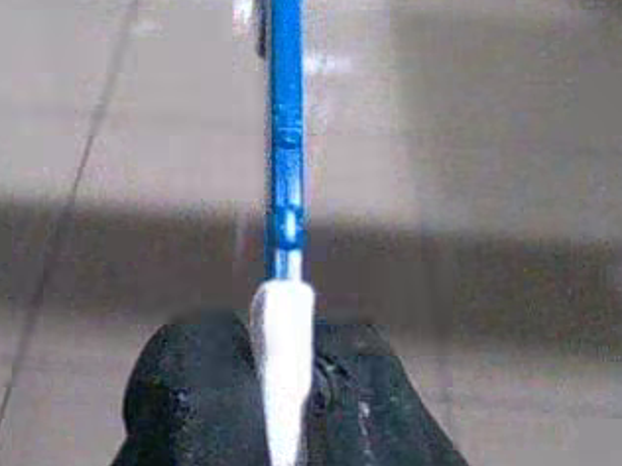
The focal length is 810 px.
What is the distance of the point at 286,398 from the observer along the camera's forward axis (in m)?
0.075

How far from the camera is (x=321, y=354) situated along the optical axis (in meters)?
0.079

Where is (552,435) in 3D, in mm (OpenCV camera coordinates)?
(279, 239, 955)

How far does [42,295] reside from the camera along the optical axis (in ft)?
3.327

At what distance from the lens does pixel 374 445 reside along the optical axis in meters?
0.066

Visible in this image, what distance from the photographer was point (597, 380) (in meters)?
1.017

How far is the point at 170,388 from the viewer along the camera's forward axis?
0.069m

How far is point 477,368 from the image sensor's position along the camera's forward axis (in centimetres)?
100.8

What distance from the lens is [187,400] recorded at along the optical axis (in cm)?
6.8

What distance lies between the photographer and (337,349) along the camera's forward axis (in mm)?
79
